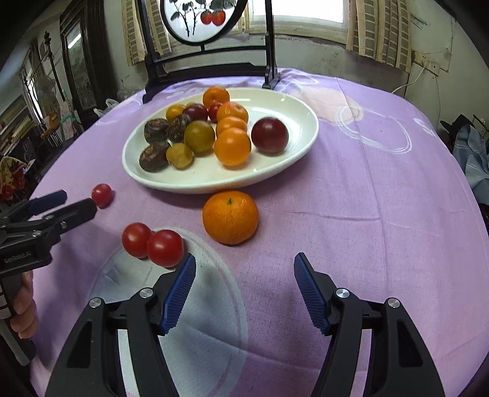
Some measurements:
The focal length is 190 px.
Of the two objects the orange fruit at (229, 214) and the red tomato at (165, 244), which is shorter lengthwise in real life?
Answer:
red tomato
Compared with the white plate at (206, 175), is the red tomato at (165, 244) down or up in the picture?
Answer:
down
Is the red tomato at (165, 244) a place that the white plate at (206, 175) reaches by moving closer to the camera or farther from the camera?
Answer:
closer
